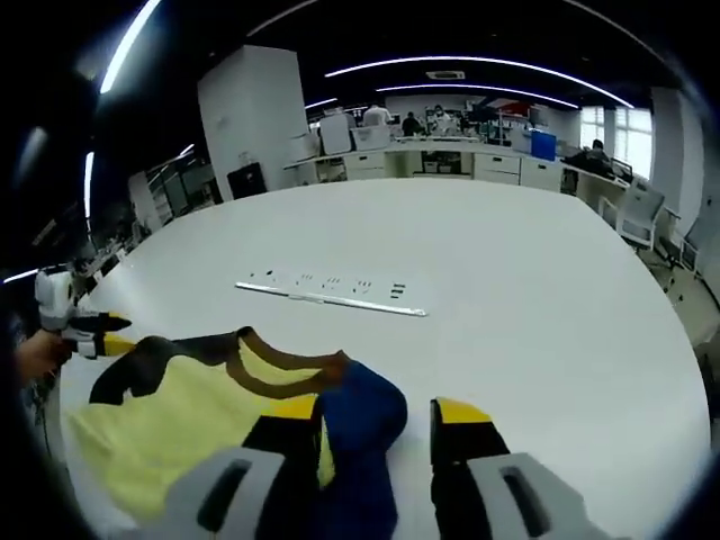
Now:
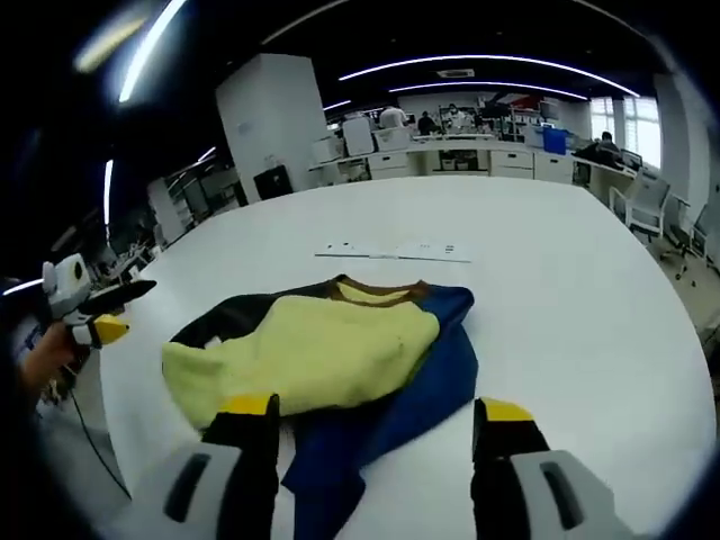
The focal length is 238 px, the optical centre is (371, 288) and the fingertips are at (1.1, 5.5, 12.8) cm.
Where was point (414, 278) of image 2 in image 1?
[338, 342]
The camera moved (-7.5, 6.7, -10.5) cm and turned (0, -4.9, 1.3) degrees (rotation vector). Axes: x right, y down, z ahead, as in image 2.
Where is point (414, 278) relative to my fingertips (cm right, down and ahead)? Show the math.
Same point in image 1: (338, 342)
Lens distortion: small
With the camera's turn undone = (338, 342) rotated by (0, 4.9, -1.3) degrees = (360, 342)
Disparity in y = 342 - 278 = 64 px
Pixels from centre = 342 - 288 = 54 px
Depth = (focal length × move down - pixels from centre × move ahead) / disparity = (238 × 6.7 - 54 × (-10.5)) / 64 = (1594.6 - (-567)) / 64 = 2161.6 / 64 = 33.8 cm
Right of the camera = (x - centre x) × depth / focal length = (414 - 371) × 33.8 / 238 = 6.1 cm
Down from the camera = (y - centre y) × depth / focal length = (278 - 288) × 33.8 / 238 = -1.4 cm
Offset = (right, down, depth) - fingertips = (6.1, -1.4, 33.8) - (1.1, 5.5, 12.8) = (5.0, -6.9, 21.0) cm
Between the fingers? no
